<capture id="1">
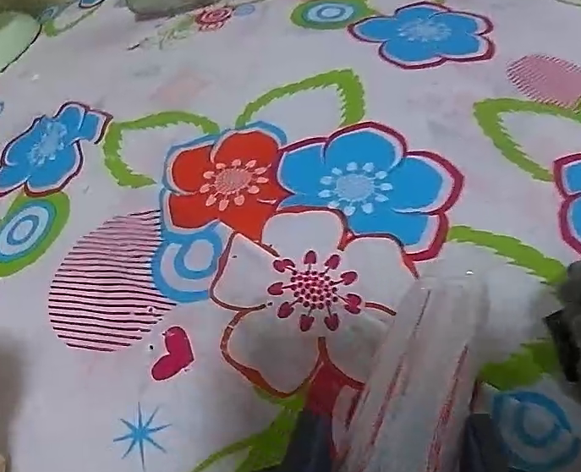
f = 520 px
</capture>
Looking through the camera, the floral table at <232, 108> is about 24.6 centimeters away.
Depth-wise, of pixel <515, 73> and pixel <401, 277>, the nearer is pixel <401, 277>.
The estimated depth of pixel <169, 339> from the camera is 16.0 centimeters.
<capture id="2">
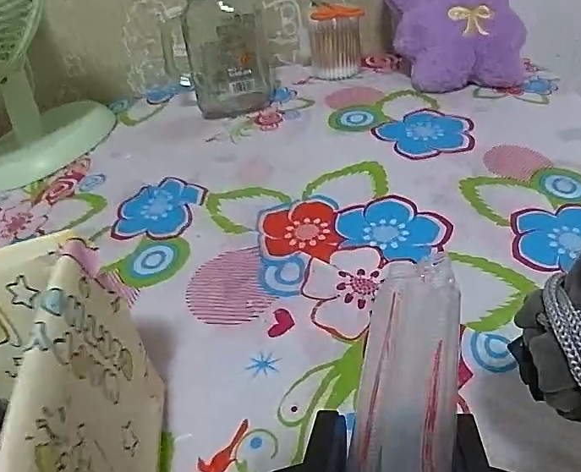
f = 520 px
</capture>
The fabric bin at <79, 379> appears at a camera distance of 15.2 centimeters.
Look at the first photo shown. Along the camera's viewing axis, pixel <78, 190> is 22.4 centimeters out.
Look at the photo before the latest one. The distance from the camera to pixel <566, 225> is 16.5 centimeters.
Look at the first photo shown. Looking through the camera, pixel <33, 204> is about 22.5 centimeters away.
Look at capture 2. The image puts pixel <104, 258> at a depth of 34.2 centimeters.
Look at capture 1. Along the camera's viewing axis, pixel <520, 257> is 15.9 centimeters out.
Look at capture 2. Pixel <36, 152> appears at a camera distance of 48.1 centimeters.
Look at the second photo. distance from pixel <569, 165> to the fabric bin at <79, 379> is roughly 34.9 centimeters
